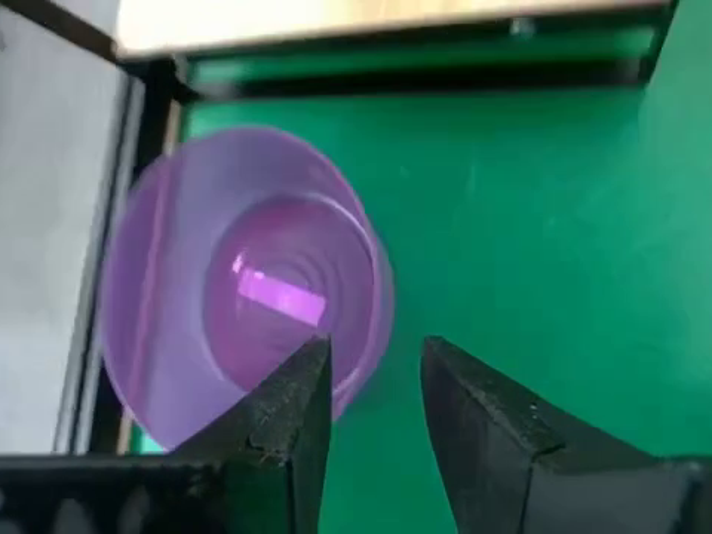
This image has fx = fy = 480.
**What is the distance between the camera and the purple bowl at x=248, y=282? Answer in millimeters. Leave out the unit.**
208

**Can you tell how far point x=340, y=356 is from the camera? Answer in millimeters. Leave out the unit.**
188

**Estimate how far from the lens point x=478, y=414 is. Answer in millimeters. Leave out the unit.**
73

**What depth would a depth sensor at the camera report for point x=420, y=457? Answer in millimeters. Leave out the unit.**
178

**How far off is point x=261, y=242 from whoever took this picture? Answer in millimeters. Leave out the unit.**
206

